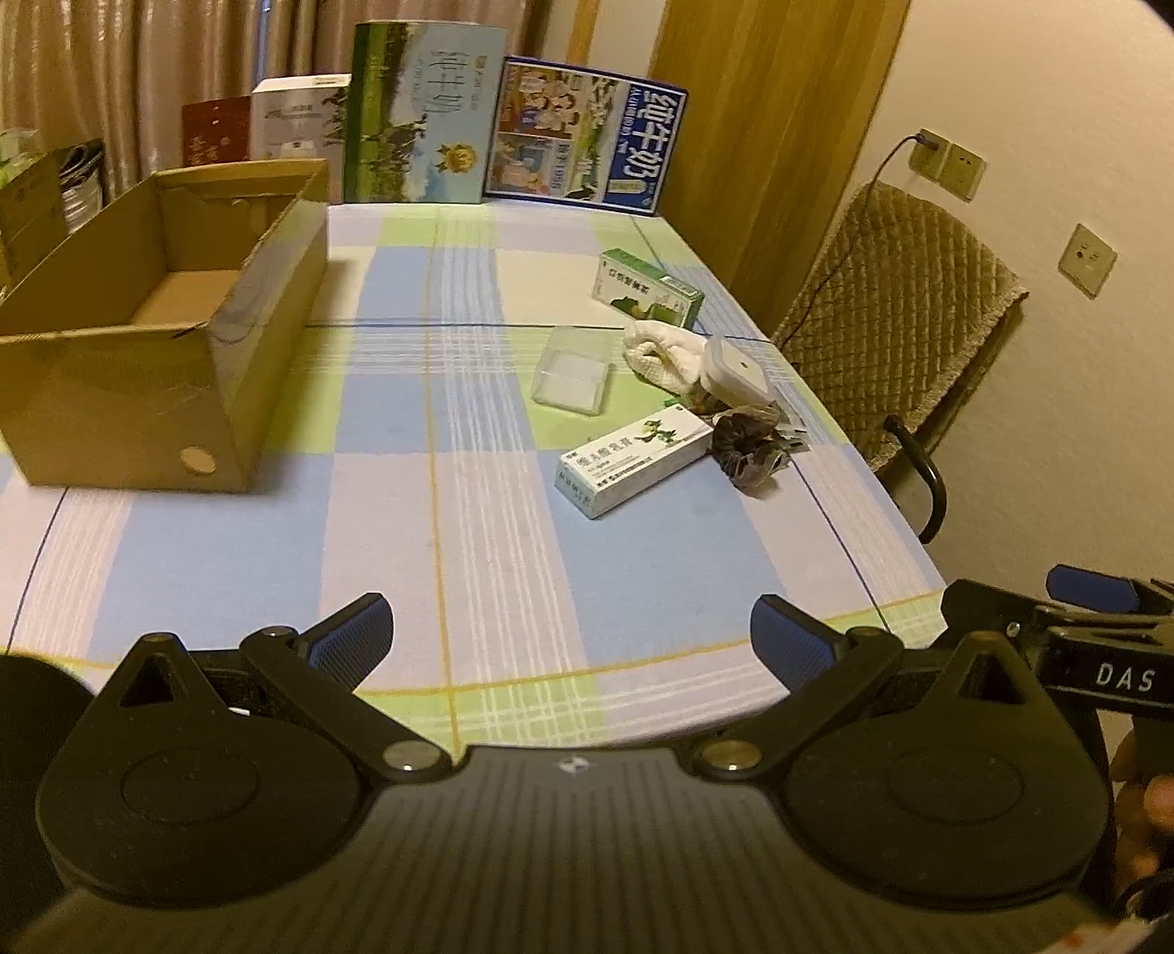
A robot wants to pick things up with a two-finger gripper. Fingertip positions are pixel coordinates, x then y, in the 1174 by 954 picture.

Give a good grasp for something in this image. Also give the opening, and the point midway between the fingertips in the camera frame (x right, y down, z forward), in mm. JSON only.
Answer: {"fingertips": [[631, 416], [685, 495]], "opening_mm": 88, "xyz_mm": [64, -8, 417]}

